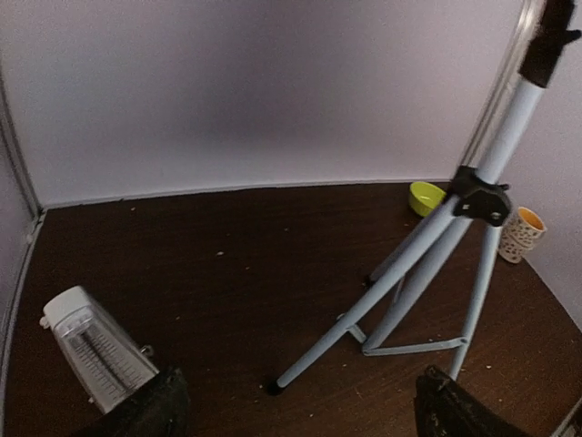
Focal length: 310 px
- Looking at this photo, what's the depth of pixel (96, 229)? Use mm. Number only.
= 490
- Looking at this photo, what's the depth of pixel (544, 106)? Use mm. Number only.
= 600
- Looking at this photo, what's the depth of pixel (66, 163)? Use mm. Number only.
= 484
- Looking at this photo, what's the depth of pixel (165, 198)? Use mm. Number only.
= 591
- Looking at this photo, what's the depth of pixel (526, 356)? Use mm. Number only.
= 440
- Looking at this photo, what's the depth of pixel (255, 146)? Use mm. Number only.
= 626
